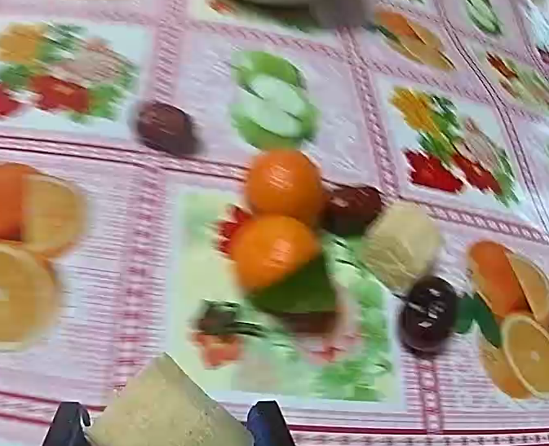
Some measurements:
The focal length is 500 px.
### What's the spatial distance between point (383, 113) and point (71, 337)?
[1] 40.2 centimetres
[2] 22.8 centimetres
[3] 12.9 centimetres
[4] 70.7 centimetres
[2]

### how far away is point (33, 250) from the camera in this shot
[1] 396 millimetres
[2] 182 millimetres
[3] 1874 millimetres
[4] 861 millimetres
[2]

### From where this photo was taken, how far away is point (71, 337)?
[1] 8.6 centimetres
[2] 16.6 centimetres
[2]

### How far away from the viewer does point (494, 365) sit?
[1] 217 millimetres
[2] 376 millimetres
[1]

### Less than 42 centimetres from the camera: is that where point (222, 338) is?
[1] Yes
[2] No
[1]

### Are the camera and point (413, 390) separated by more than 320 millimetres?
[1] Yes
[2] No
[2]

